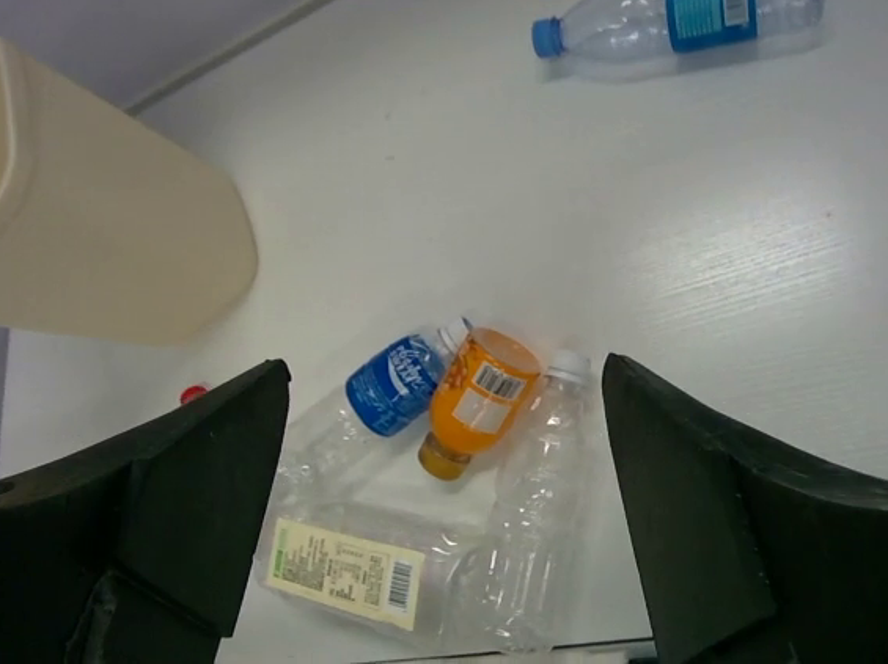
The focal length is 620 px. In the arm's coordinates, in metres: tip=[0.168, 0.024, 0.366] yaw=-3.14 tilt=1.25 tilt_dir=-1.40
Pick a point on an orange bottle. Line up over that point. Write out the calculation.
Orange bottle: at (489, 380)
Where the gripper would land: (679, 458)
Error right in the picture: about -0.115 m
Error up in the picture: about 0.055 m
Picture right, in the arm's axes = (cos(yaw), sin(yaw)) = (cos(-3.14), sin(-3.14)) = (-1.000, -0.002)
Picture up, in the arm's axes = (-sin(yaw), cos(yaw)) = (0.002, -1.000)
Move = error right * picture right + error up * picture up = -0.115 * (-1.000, -0.002) + 0.055 * (0.002, -1.000) = (0.115, -0.055) m
New position = tip + move = (0.168, 0.024) + (0.115, -0.055) = (0.283, -0.031) m
Length of the move = sqrt(0.115^2 + (-0.055)^2) = 0.127 m
Lined up already (within 0.02 m)? 0.127 >= 0.02, so no
